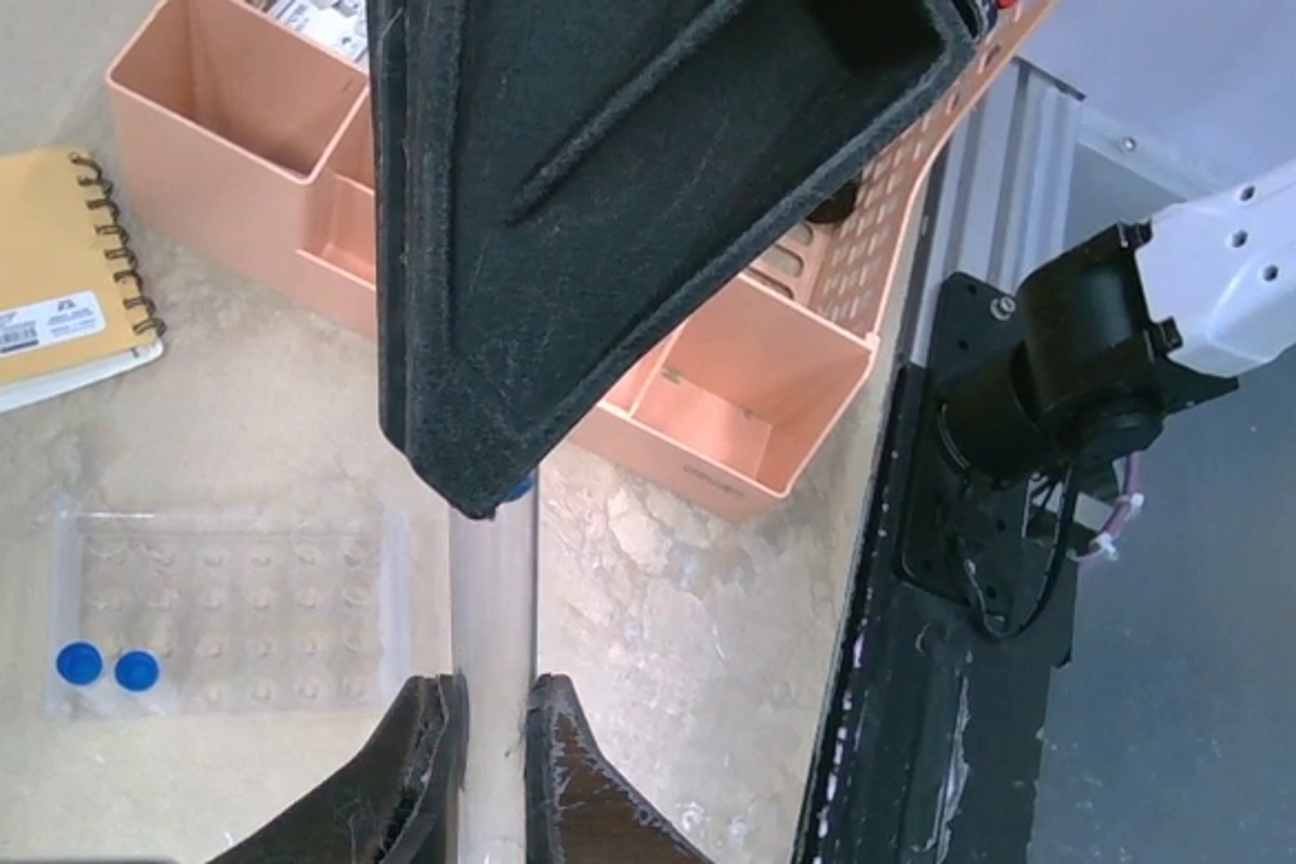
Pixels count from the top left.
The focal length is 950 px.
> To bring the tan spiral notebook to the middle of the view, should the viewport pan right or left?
Left
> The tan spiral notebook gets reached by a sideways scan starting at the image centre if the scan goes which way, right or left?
Left
